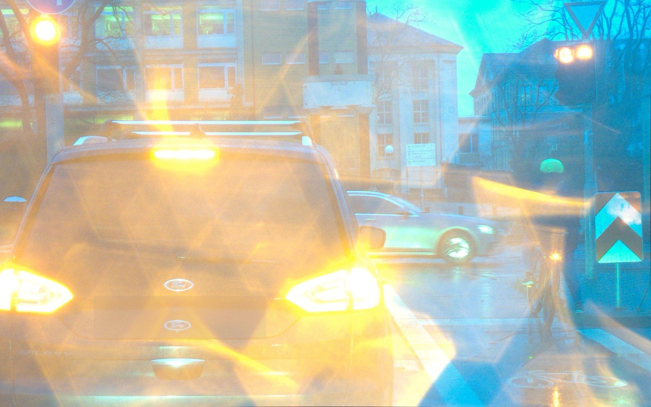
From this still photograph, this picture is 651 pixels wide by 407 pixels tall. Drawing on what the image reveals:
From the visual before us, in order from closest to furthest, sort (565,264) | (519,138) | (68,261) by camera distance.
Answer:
1. (68,261)
2. (565,264)
3. (519,138)

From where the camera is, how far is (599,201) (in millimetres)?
12468

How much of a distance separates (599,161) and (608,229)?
0.72 m

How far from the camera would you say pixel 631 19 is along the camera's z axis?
1533 cm

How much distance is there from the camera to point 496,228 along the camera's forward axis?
12587 millimetres

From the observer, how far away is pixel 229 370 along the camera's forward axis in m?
4.72

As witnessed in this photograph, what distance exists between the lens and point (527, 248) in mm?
12601

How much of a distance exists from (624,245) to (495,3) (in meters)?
4.60

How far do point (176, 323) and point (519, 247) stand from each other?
8299mm

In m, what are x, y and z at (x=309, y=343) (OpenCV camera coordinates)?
(-0.06, 0.58, 4.74)

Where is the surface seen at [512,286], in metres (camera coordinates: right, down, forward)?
(2.05, 0.94, 12.55)

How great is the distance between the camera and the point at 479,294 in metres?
12.7

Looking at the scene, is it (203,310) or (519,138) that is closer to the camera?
(203,310)

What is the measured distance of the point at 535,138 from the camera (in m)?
12.5

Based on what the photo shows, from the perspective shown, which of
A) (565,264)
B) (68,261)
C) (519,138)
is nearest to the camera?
(68,261)

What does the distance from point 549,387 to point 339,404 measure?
8.16 m

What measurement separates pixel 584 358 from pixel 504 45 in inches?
136

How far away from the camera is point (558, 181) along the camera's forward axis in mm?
12452

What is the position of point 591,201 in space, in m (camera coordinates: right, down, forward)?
(2.88, 0.02, 12.47)

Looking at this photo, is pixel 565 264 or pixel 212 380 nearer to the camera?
pixel 212 380

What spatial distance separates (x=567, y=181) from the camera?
40.8 feet

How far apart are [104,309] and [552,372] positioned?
27.7 ft
